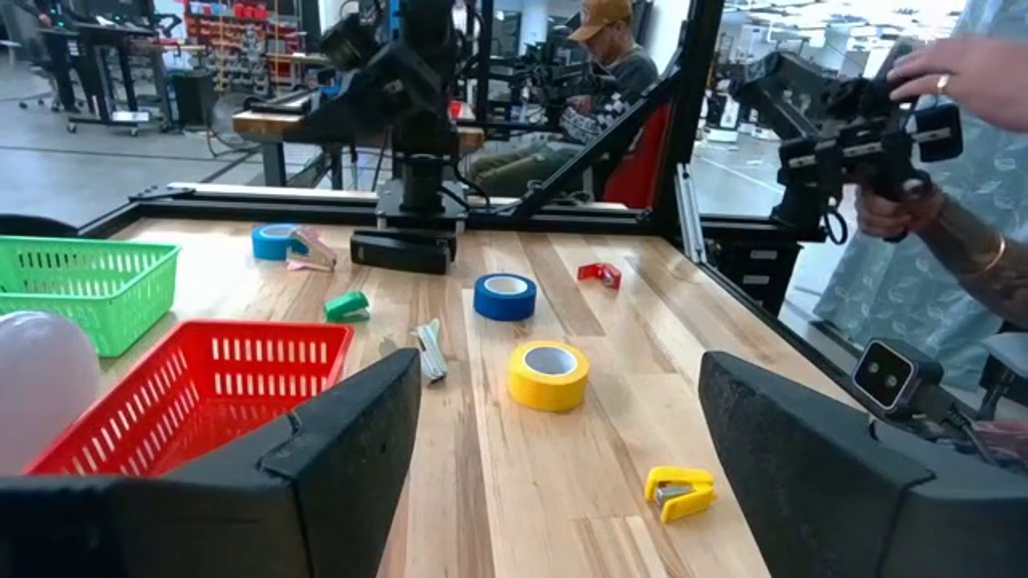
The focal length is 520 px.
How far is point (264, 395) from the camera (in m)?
0.366
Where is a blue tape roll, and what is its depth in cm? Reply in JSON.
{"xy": [505, 291], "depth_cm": 52.3}
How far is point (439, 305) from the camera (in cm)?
54.7
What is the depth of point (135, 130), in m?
3.973
